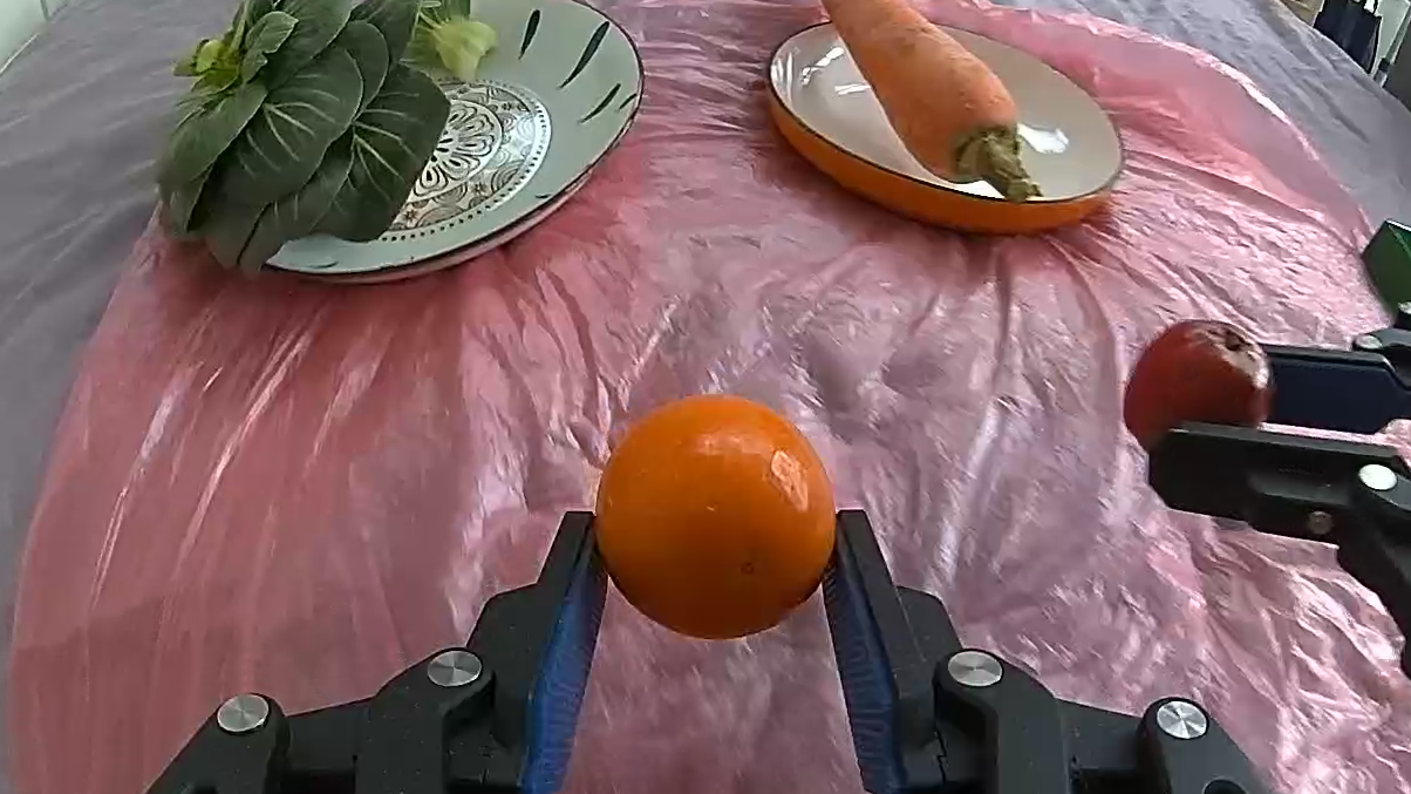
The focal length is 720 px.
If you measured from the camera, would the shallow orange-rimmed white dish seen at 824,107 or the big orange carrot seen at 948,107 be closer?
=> The big orange carrot
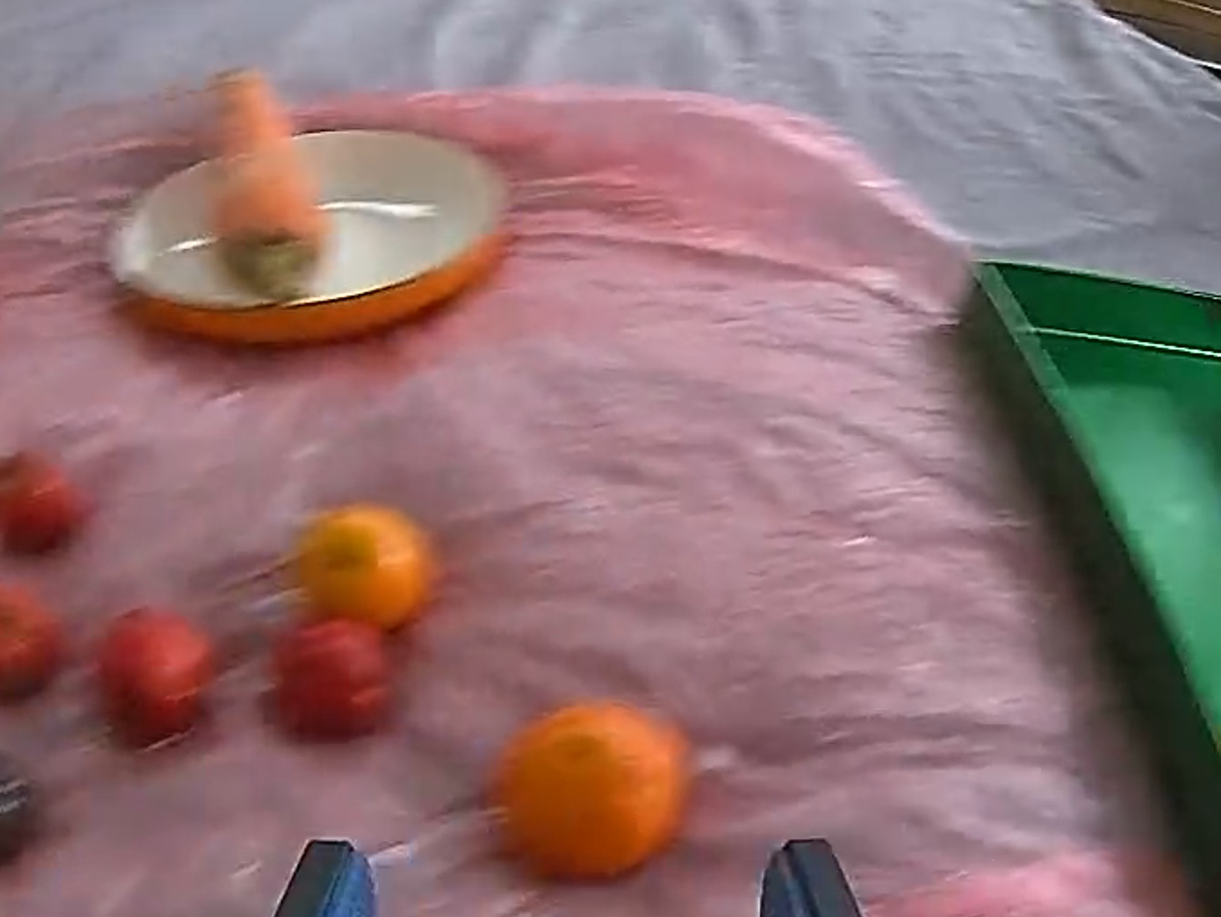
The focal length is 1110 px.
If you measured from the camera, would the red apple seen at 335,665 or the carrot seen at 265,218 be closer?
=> The red apple
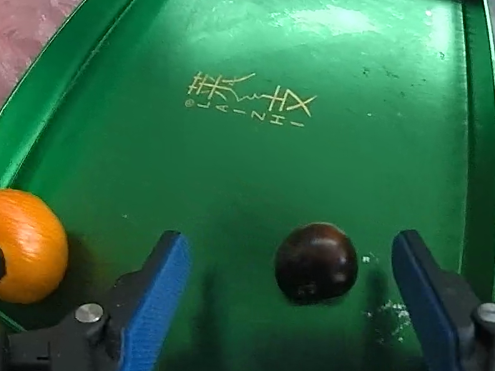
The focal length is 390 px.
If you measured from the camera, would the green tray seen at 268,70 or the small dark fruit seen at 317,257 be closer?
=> The small dark fruit
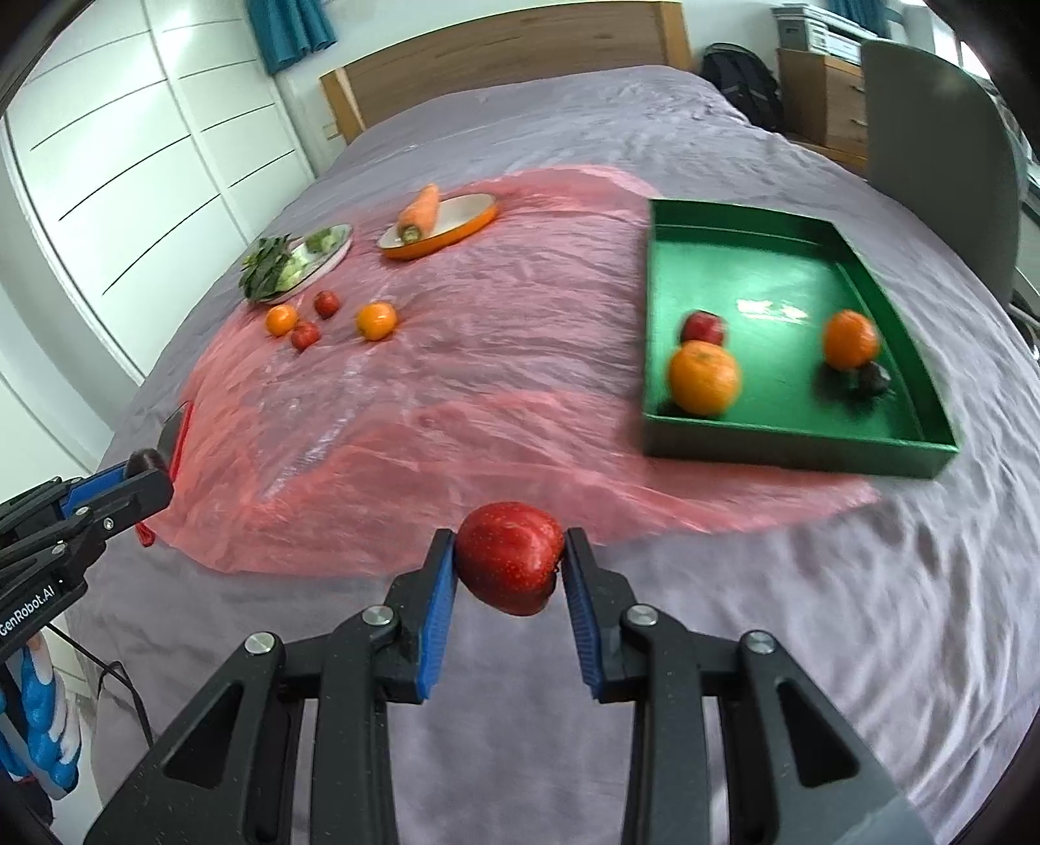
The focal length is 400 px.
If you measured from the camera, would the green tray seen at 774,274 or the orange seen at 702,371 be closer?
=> The orange
